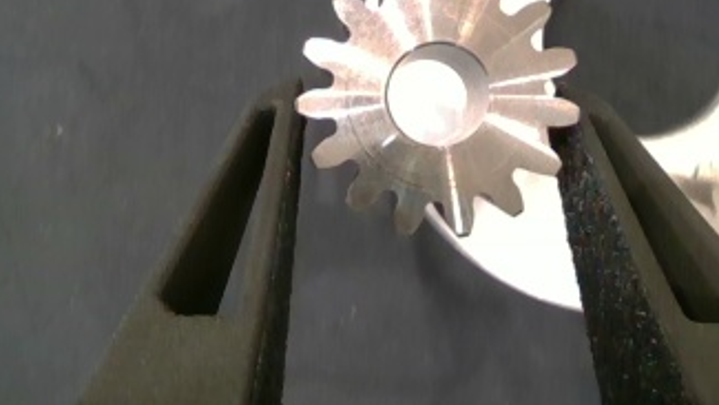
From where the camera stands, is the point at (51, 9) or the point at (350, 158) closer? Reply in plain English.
Of the point at (350, 158) and the point at (51, 9), the one nearer the lens is the point at (350, 158).
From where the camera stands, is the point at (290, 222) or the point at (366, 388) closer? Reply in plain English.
Of the point at (366, 388) and the point at (290, 222), the one nearer the lens is the point at (290, 222).
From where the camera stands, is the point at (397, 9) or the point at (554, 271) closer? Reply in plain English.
Of the point at (554, 271) and the point at (397, 9), the one nearer the lens is the point at (397, 9).
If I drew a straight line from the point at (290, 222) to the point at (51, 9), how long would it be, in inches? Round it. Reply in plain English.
The actual distance between the point at (290, 222) and the point at (51, 9) is close to 5 in.
